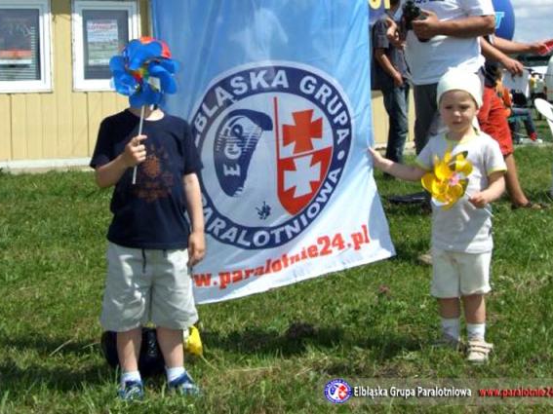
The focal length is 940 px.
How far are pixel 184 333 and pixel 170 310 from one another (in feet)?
1.45

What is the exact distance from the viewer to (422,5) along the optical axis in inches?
237

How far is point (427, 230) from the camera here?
7045 millimetres

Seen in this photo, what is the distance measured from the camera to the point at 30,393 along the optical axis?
384 cm

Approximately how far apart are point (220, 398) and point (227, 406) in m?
0.09

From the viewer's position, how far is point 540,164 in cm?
1183

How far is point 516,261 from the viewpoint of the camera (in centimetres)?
604

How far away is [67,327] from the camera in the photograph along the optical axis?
4.85 meters

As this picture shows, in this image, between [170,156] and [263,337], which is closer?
[170,156]

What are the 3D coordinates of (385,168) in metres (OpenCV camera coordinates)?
(0.50, -0.18, 4.31)

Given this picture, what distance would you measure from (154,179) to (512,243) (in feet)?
11.5

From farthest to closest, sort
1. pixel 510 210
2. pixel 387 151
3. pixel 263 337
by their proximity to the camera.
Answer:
pixel 387 151 > pixel 510 210 > pixel 263 337

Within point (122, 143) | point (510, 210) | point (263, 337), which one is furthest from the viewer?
point (510, 210)

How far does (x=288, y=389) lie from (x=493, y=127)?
4.58m

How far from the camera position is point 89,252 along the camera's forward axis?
6.57 meters

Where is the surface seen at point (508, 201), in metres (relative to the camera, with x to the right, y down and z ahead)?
(2.06, -0.05, 8.42)

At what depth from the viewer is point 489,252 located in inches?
166

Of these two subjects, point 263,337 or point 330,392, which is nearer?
point 330,392

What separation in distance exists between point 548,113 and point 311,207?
597 cm

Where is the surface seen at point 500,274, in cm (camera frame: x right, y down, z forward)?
(136, 41, 572)

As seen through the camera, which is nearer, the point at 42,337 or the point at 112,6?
the point at 42,337

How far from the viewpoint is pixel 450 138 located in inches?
170

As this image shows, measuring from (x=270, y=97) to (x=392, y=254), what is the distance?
966 mm
